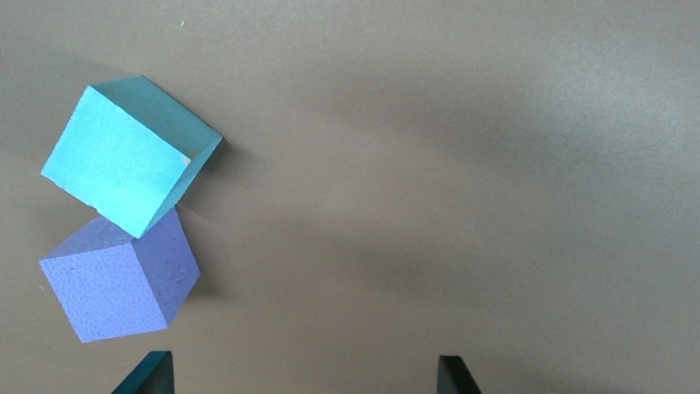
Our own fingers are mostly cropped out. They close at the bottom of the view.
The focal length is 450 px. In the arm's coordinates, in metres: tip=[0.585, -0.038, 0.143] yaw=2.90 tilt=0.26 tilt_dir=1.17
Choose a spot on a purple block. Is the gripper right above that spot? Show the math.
Purple block: pixel (120, 285)
Going straight down, the gripper lands at: (327, 225)
Offset right in the picture ≈ -0.118 m
Offset up in the picture ≈ -0.013 m
Picture right, in the arm's axes = (cos(yaw), sin(yaw)) = (cos(2.90), sin(2.90)) = (-0.971, 0.239)
Picture up, in the arm's axes = (-sin(yaw), cos(yaw)) = (-0.239, -0.971)
Move = offset right · picture right + offset up · picture up = -0.118 · (-0.971, 0.239) + (-0.013) · (-0.239, -0.971) = (0.118, -0.016) m
Target = tip + move = (0.585, -0.038) + (0.118, -0.016) = (0.703, -0.054) m
Length of the move = √(0.118² + (-0.016)²) = 0.119 m
Lined up (within 0.02 m)? 0.119 ≥ 0.02, so no
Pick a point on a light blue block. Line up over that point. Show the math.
Light blue block: pixel (130, 150)
Going straight down, the gripper lands at: (327, 225)
Offset right in the picture ≈ -0.098 m
Offset up in the picture ≈ 0.067 m
Picture right, in the arm's axes = (cos(yaw), sin(yaw)) = (cos(2.90), sin(2.90)) = (-0.971, 0.239)
Picture up, in the arm's axes = (-sin(yaw), cos(yaw)) = (-0.239, -0.971)
Move = offset right · picture right + offset up · picture up = -0.098 · (-0.971, 0.239) + 0.067 · (-0.239, -0.971) = (0.079, -0.088) m
Target = tip + move = (0.585, -0.038) + (0.079, -0.088) = (0.664, -0.126) m
Length of the move = √(0.079² + (-0.088)²) = 0.118 m
Lined up already (within 0.02 m)? 0.118 ≥ 0.02, so no
